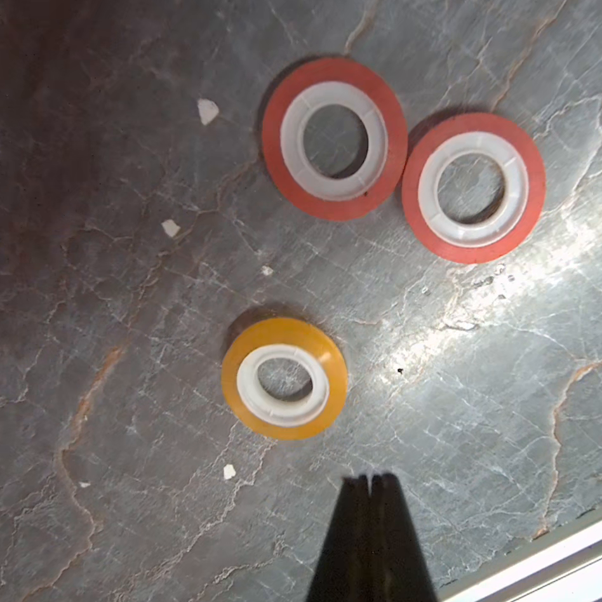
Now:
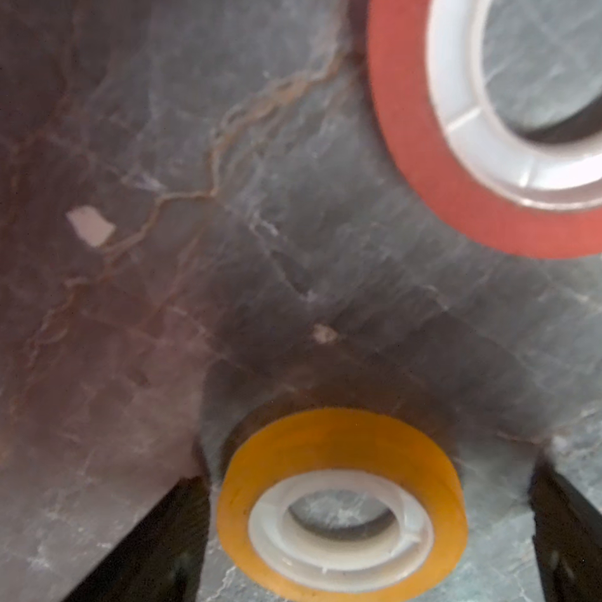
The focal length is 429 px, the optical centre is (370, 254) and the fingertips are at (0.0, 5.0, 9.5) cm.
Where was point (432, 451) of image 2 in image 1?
[322, 330]
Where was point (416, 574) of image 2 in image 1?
[324, 406]
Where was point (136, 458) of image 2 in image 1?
[185, 349]
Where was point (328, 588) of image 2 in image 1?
[284, 425]
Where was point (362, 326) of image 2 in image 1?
[283, 265]
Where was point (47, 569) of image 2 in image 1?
[135, 435]
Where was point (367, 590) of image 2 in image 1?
[302, 422]
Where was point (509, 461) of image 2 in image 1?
[364, 337]
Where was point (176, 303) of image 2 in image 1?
[204, 260]
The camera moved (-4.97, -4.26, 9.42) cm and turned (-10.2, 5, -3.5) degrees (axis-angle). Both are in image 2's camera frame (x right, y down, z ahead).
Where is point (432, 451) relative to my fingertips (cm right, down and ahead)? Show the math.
In image 1: (322, 330)
Lens distortion: small
Without the rotation = (322, 330) rotated by (10.2, -5, 3.5) degrees = (282, 249)
Parallax in y = 249 − 451 = -202 px
Pixels from centre = 249 − 254 = -5 px
Depth = (focal length × move down − pixels from centre × move ahead) / parallax = (429 × (-4.26) − (-5) × 9.42) / (-202) = (-1827.54 − (-47.1)) / (-202) = -1780.44 / (-202) = 8.8 cm
Right of the camera ≈ 1.3 cm
Down from the camera ≈ 3.8 cm
Offset = (right, down, depth) − fingertips = (1.3, 3.8, 8.8) − (0.0, 5.0, 9.5) = (1.3, -1.2, -0.7) cm
Between the fingers? maybe
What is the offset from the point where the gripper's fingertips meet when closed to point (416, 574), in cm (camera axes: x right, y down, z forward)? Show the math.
In image 1: (324, 406)
Lens distortion: small
Without the rotation = (324, 406) rotated by (10.2, -5, 3.5) degrees = (282, 322)
Parallax in y = 322 − 574 = -252 px
Pixels from centre = 322 − 254 = 68 px
Depth = (focal length × move down − pixels from centre × move ahead) / parallax = (429 × (-4.26) − 68 × 9.42) / (-252) = (-1827.54 − 640.56) / (-252) = -2468.1 / (-252) = 9.8 cm
Right of the camera ≈ 1.1 cm
Down from the camera ≈ 6.9 cm
Offset = (right, down, depth) − fingertips = (1.1, 6.9, 9.8) − (0.0, 5.0, 9.5) = (1.1, 1.9, 0.3) cm
Between the fingers? maybe
